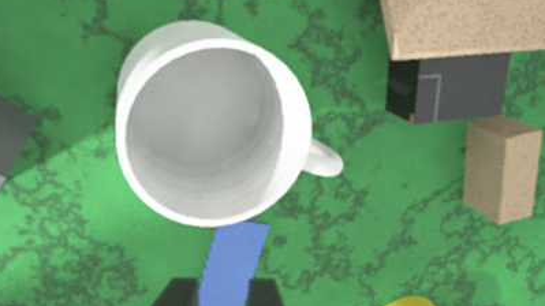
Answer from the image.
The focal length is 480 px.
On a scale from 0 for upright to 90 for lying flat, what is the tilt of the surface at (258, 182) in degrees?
0
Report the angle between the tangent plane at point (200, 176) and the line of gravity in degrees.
0
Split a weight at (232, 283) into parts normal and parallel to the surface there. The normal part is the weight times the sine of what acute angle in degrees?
90
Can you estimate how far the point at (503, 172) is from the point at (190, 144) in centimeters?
20.3
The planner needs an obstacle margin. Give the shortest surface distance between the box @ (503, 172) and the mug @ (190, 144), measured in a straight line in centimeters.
11.9
